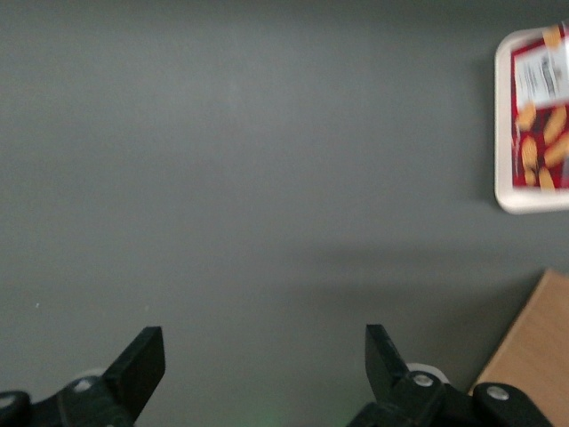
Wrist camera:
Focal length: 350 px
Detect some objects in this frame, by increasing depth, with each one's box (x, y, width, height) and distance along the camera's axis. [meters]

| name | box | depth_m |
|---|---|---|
| red almond packet | [511, 23, 58, 167] | 0.511 |
| brown wooden box | [476, 270, 93, 157] | 0.519 |
| white tray | [495, 28, 74, 186] | 0.555 |

